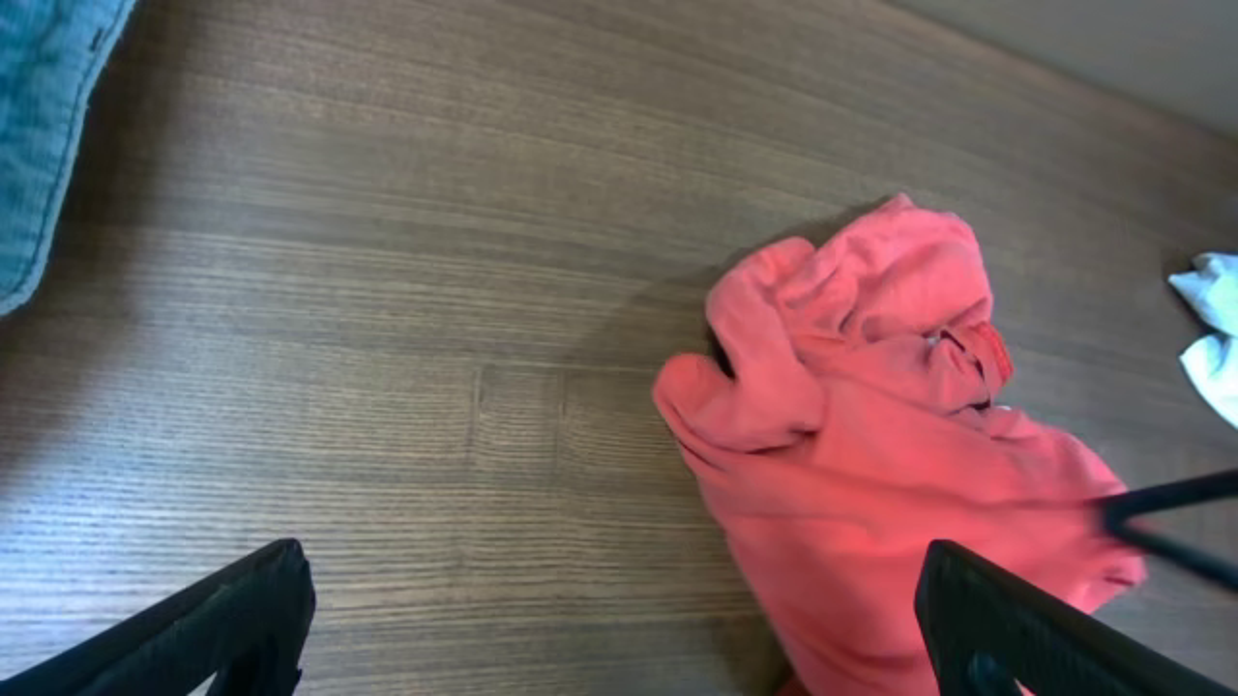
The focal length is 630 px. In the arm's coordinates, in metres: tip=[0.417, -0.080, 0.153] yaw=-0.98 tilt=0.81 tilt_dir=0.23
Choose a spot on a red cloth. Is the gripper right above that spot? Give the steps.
Red cloth: at (857, 455)
Where the gripper would land: (465, 545)
Error right in the picture ≈ 0.140 m
Error up in the picture ≈ 0.036 m
Picture right, in the arm's axes = (cos(yaw), sin(yaw)) = (cos(-0.98), sin(-0.98)) = (0.557, -0.830)
Picture up, in the arm's axes = (-sin(yaw), cos(yaw)) = (0.830, 0.557)
Move = error right · picture right + error up · picture up = 0.140 · (0.557, -0.830) + 0.036 · (0.830, 0.557) = (0.108, -0.096) m
Target = tip + move = (0.417, -0.080) + (0.108, -0.096) = (0.525, -0.176) m
Distance to move = √(0.108² + (-0.096)²) = 0.144 m
Lined up (within 0.02 m)? 0.144 ≥ 0.02, so no
